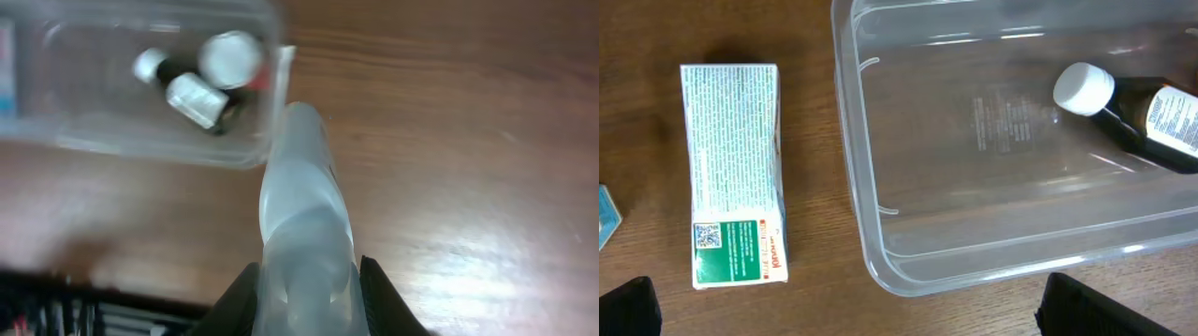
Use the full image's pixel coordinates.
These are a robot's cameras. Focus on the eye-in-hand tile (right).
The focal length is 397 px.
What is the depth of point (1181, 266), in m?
0.292
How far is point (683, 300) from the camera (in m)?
0.234
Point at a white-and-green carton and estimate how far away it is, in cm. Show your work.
Position in the image: (737, 174)
Endpoints: (728, 65), (740, 285)
Size in the image = sqrt((740 - 728)^2 + (285 - 65)^2) = 220 px
True size ≈ 11.8 cm
Depth = focal length * true size / size in the image = 397 * 11.8 / 220 = 21.3 cm
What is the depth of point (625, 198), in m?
0.229
